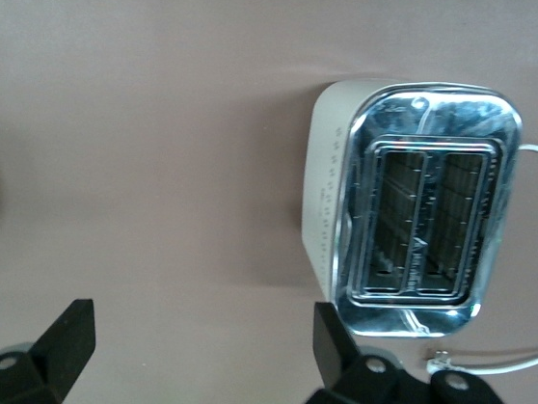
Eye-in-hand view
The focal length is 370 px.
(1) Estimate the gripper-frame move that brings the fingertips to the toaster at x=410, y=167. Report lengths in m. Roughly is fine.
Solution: Head 0.18 metres to the right, 0.04 metres up and 0.19 metres forward.
